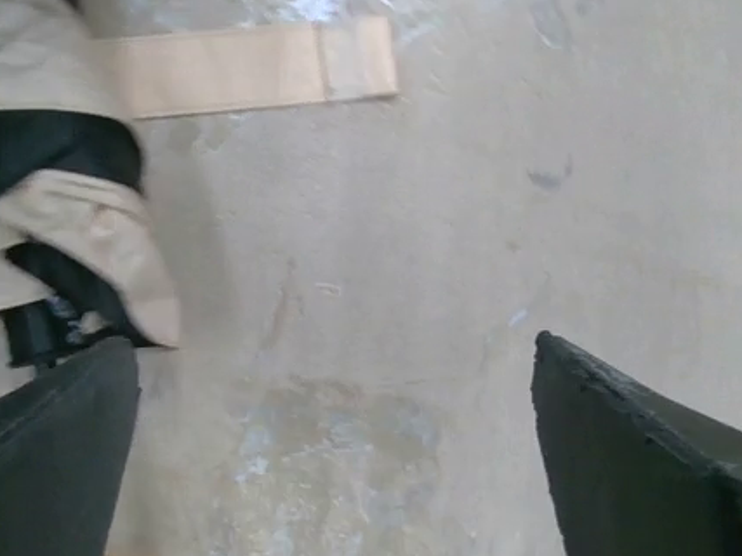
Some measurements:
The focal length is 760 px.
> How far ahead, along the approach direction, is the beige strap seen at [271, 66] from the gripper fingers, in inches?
6 inches
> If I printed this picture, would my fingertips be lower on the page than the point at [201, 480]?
no
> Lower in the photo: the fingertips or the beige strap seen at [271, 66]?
the fingertips
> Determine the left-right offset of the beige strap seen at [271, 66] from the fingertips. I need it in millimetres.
left 23 millimetres
